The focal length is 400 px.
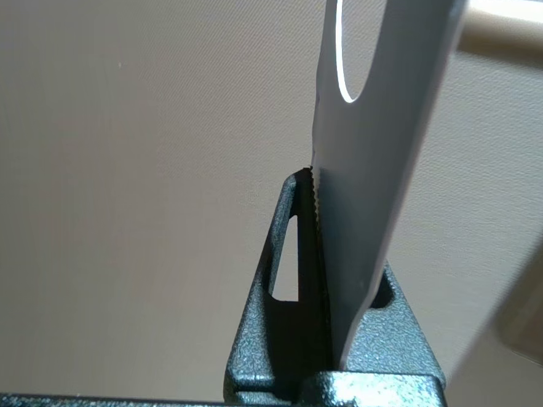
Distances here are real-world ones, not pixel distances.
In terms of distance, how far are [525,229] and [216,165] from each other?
0.18 meters

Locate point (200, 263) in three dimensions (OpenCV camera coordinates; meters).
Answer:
(-0.057, 0.048, 0.316)

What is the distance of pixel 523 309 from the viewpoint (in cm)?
20.6

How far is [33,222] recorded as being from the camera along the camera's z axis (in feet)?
1.35

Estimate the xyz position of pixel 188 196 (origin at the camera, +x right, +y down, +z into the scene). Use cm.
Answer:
(-6.0, -0.5, 28.8)

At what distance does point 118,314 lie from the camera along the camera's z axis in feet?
1.36

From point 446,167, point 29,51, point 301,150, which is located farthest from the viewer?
point 29,51

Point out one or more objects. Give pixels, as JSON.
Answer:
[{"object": "sign", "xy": [373, 185]}]

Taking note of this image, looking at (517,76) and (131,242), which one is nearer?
(517,76)

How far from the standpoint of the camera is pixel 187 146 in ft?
0.88

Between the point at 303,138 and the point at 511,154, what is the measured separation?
0.10 metres

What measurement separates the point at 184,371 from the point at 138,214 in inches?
7.21

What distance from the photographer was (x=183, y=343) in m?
0.38

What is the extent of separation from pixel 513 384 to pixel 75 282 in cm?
40.7

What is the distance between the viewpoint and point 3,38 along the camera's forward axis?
0.30 metres

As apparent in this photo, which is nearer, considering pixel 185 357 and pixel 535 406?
pixel 535 406

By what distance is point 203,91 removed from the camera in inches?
9.52

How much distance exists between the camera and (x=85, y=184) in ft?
1.12
